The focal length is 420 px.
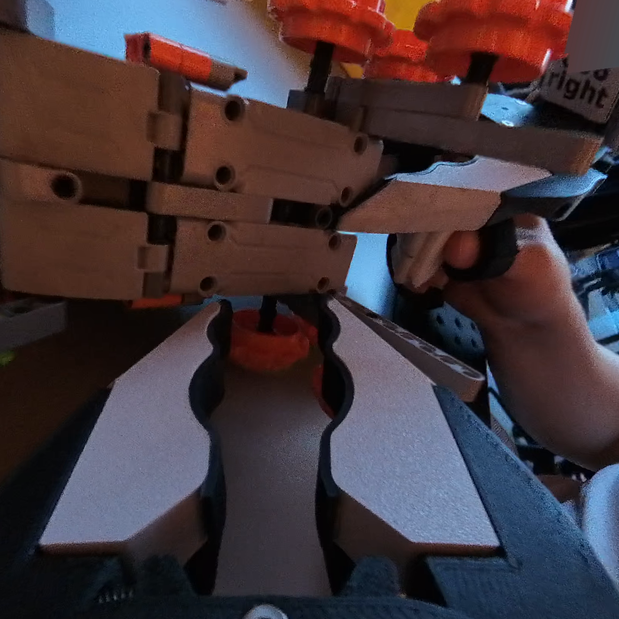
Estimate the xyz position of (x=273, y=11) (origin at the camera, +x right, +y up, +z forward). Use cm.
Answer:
(-1.1, 8.6, 12.9)

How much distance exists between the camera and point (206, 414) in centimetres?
10.0

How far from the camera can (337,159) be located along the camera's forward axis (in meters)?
0.14

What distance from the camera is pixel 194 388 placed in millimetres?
94

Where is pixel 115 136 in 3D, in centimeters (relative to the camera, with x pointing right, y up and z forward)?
(-4.5, 3.9, 9.6)

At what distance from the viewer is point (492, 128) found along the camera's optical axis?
0.424 ft

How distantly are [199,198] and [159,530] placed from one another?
82 mm

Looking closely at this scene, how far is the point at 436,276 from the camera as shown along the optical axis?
249 millimetres

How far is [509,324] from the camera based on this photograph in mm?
287

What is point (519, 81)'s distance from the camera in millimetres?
132

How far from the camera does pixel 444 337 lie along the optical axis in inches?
11.79

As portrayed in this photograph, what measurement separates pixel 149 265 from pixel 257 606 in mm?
88

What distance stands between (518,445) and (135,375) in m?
0.42

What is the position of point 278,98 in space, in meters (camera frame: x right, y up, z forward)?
(-0.026, 0.160, 0.335)

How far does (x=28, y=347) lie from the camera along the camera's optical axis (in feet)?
0.40
